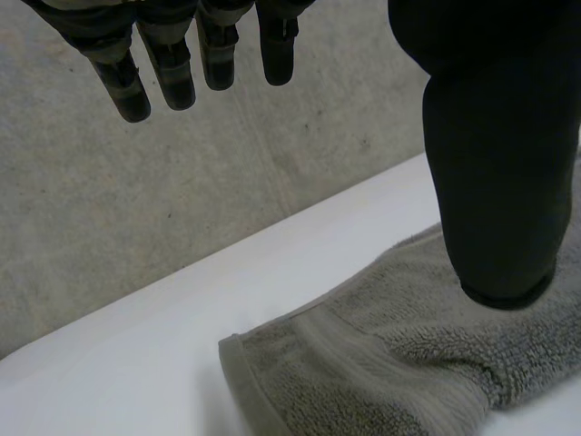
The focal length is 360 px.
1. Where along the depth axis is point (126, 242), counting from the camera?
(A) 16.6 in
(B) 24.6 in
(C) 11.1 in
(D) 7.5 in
(B) 24.6 in
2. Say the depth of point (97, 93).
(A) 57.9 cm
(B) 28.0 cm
(A) 57.9 cm
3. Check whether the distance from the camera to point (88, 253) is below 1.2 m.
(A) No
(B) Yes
(B) Yes
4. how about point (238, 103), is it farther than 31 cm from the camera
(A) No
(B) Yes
(B) Yes
